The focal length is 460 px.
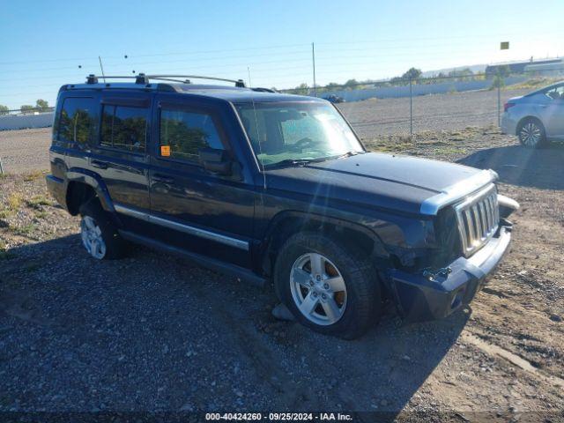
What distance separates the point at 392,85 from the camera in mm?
55031

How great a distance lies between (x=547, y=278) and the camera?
14.9 ft

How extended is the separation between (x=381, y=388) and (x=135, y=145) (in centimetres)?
332

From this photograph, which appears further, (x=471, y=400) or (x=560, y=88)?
(x=560, y=88)

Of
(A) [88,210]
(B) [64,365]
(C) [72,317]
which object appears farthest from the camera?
(A) [88,210]

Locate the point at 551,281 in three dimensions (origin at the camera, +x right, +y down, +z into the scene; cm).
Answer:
(261, 68, 447)

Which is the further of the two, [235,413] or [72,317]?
[72,317]

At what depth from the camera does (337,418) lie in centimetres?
287

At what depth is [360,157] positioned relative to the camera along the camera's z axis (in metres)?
4.43

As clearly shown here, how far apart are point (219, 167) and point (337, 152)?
4.22 feet

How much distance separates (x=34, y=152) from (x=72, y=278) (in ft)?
50.9

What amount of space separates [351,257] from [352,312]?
0.42 metres

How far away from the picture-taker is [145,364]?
348 centimetres

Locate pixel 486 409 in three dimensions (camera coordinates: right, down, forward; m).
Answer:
(1.28, 1.24, 2.89)

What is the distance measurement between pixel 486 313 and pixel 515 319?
23cm

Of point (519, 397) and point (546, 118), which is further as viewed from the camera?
point (546, 118)

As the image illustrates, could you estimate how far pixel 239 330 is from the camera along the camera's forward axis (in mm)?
3906

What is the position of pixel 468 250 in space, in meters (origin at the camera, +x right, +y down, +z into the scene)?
(1.41, 0.30, 3.48)

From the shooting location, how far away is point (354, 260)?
3.36m

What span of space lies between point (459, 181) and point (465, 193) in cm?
17

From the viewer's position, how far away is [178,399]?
3072 millimetres

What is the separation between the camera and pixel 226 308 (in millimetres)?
4293

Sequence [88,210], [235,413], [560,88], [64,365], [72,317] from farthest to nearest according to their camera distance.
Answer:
1. [560,88]
2. [88,210]
3. [72,317]
4. [64,365]
5. [235,413]
